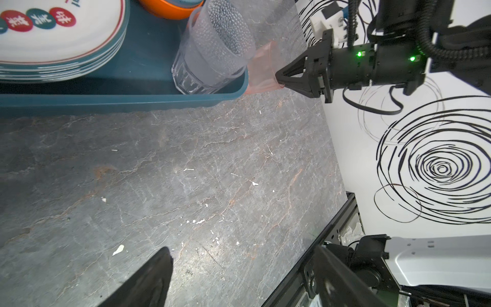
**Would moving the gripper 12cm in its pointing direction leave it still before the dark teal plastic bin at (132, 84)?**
yes

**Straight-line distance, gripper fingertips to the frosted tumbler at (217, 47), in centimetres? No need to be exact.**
19cm

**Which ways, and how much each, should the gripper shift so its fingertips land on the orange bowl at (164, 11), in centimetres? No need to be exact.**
left 10cm; up 15cm; forward 22cm

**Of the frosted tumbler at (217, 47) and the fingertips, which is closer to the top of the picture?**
the frosted tumbler at (217, 47)

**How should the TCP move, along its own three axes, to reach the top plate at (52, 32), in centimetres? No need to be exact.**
left 18cm; up 11cm; forward 13cm

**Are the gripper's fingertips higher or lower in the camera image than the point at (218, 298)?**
higher

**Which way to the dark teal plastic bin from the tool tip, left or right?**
left

